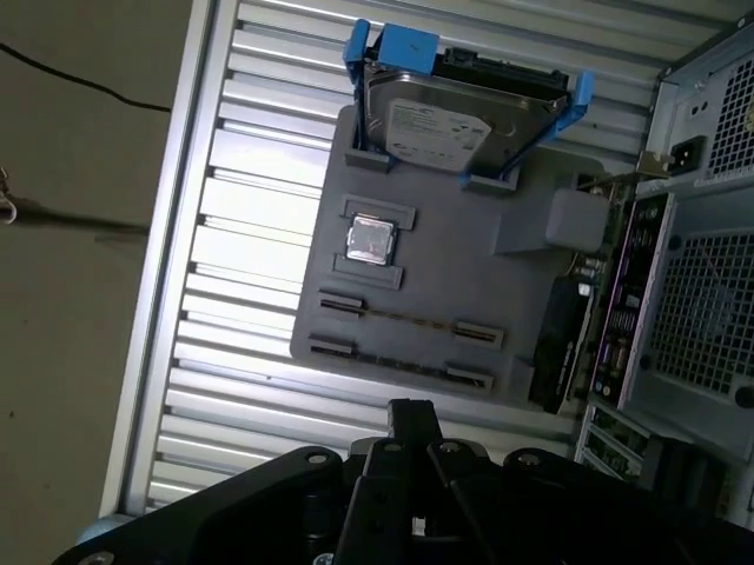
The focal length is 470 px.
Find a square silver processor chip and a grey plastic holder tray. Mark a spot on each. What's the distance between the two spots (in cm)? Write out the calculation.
Square silver processor chip: at (370, 234), depth ~ 35.6 cm
Grey plastic holder tray: at (445, 317), depth ~ 37.1 cm
Offset across the image ~ 8.7 cm
Depth offset = 37.1 - 35.6 = 1.5 cm
Distance = sqrt(offset across the image**2 + depth offset**2) = sqrt(8.7**2 + 1.5**2) = 8.8 cm
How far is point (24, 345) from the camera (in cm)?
117.8
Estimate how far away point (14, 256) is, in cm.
116.5
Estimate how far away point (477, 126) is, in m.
0.258
